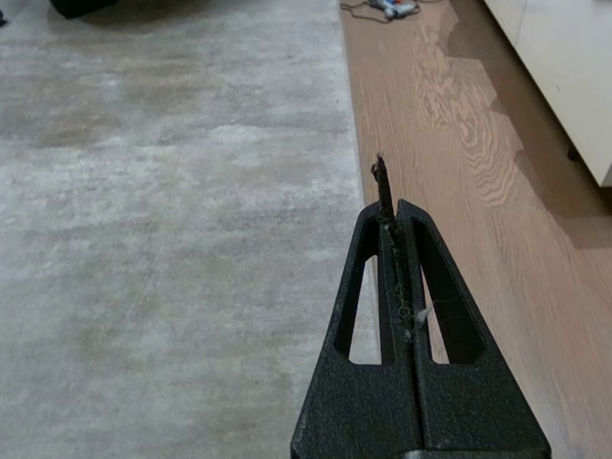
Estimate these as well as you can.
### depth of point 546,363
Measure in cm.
Approximately 79.5 cm.

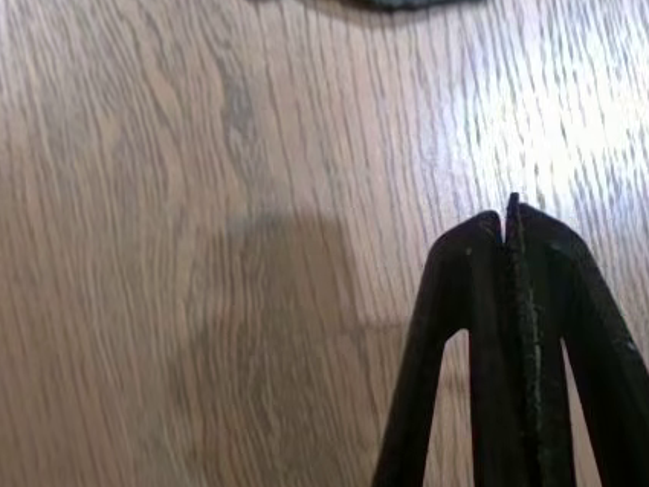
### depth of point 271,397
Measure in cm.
Approximately 58.4 cm.

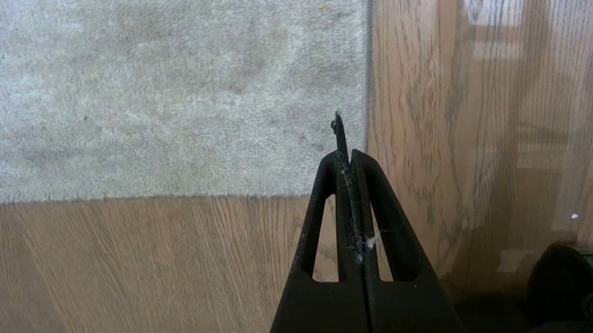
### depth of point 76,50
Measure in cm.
Approximately 45.7 cm.

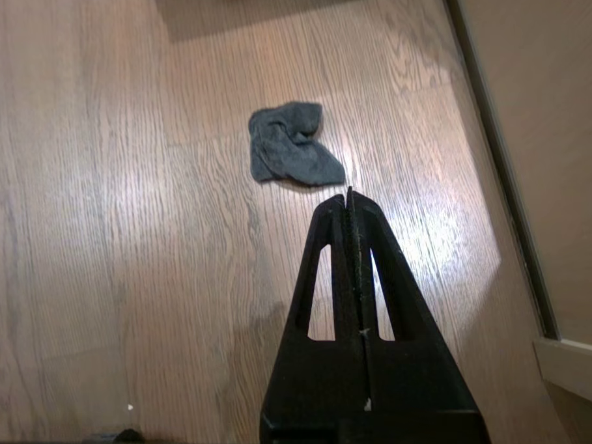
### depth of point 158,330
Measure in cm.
Approximately 64.9 cm.

